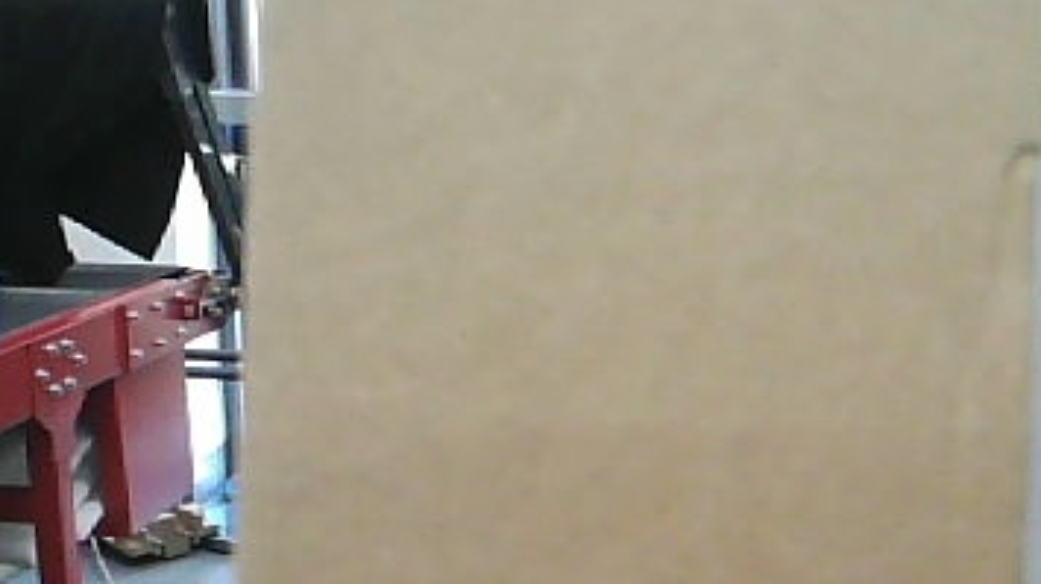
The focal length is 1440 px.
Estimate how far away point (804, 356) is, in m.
0.078
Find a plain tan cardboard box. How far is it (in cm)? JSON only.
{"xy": [628, 494], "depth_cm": 7.8}
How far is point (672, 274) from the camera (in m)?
0.078
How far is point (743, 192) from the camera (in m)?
0.078
